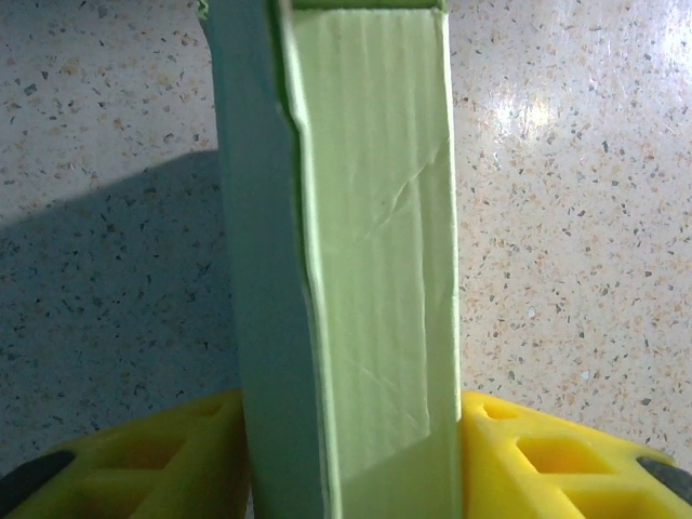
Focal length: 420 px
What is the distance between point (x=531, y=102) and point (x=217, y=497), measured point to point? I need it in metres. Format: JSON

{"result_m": 0.194}

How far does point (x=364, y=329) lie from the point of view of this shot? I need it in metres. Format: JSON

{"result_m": 0.071}

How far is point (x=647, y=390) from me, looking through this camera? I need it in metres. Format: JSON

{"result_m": 0.202}

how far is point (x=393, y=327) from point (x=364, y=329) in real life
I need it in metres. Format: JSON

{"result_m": 0.005}

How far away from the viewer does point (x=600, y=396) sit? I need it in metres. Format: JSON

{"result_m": 0.198}

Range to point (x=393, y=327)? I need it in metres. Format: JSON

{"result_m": 0.072}

